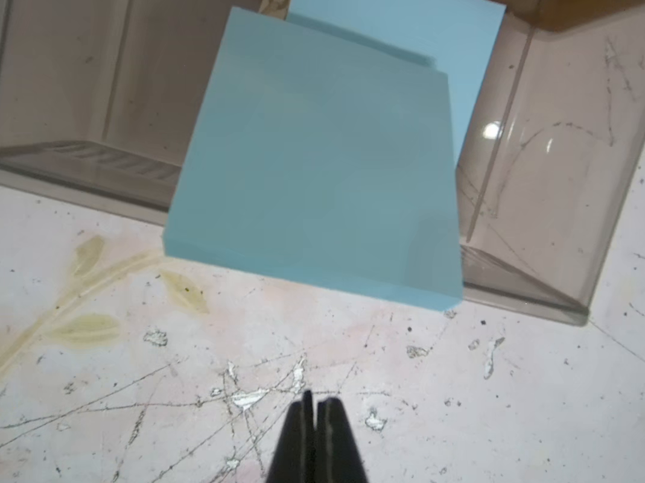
The light blue sticky note seen at (316, 195) measures 7.5 cm across.
In camera coordinates, the light blue sticky note seen at (316, 195) has a depth of 10.8 cm.
